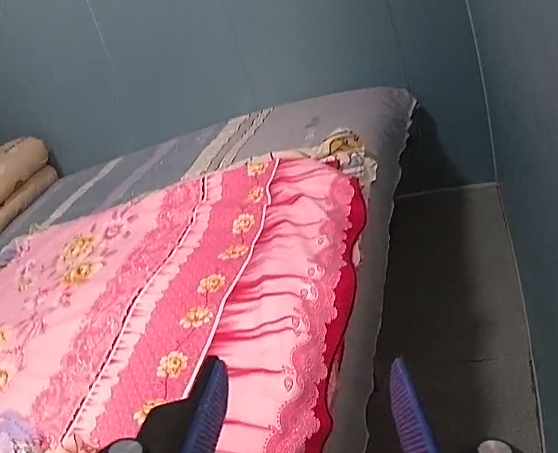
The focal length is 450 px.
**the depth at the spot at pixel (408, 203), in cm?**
~169.0 centimetres

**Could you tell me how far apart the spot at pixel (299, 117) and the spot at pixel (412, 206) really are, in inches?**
~22.3 inches

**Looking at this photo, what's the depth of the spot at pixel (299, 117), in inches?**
~57.4 inches

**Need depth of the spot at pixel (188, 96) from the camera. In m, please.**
~1.817 metres

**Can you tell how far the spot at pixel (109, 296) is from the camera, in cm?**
~80.0 centimetres

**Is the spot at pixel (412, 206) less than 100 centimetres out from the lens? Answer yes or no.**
no

